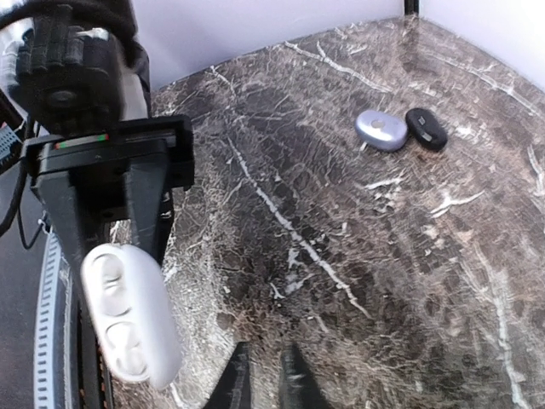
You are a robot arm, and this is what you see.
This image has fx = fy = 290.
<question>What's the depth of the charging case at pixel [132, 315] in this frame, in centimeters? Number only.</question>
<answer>10.5</answer>
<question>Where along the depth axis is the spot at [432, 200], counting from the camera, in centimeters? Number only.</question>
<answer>25.5</answer>
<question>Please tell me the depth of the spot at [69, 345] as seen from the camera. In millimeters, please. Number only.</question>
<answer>245</answer>
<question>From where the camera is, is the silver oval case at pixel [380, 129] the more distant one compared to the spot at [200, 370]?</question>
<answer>yes</answer>
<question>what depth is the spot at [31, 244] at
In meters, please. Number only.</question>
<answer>0.344</answer>
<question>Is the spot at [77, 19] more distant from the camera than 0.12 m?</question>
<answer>no</answer>
